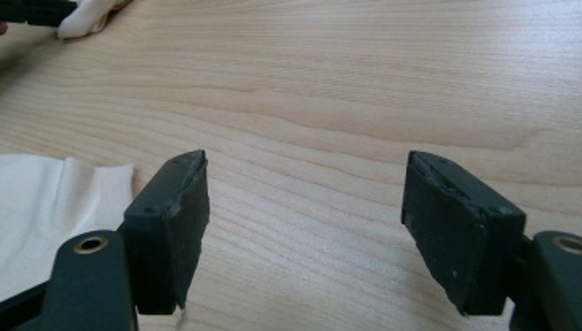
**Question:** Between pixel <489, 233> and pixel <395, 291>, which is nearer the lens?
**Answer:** pixel <489, 233>

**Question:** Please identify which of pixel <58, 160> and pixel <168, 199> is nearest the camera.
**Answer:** pixel <168, 199>

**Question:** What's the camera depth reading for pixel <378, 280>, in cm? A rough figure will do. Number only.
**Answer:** 12

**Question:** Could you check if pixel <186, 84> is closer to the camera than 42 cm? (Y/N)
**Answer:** Y

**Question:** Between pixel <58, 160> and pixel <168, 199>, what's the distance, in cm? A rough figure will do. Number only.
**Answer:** 18

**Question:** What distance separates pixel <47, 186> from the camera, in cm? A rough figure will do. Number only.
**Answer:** 19

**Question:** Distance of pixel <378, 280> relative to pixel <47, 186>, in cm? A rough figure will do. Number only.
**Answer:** 18

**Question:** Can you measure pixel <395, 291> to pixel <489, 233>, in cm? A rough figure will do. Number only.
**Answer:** 6

